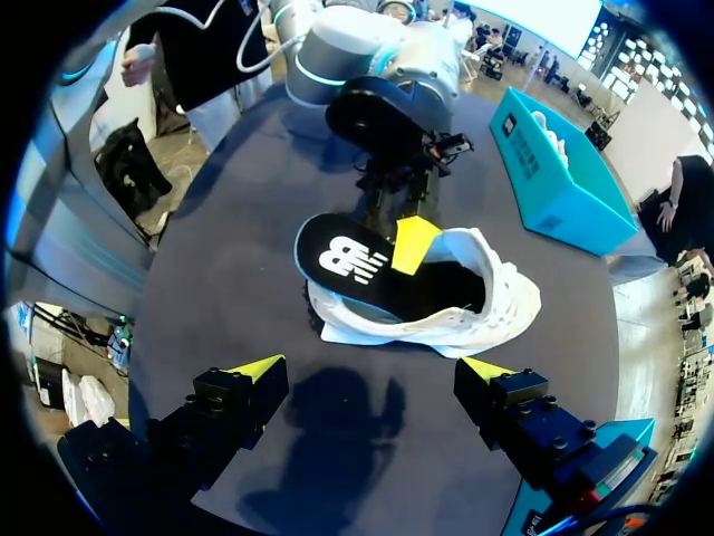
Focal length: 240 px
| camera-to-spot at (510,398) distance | 6.1 centimetres |
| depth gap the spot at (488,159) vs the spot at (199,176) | 9.1 centimetres |
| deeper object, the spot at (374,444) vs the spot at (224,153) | the spot at (224,153) |
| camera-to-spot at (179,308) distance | 25.1 centimetres |
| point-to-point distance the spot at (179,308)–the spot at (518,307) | 45.1 centimetres |
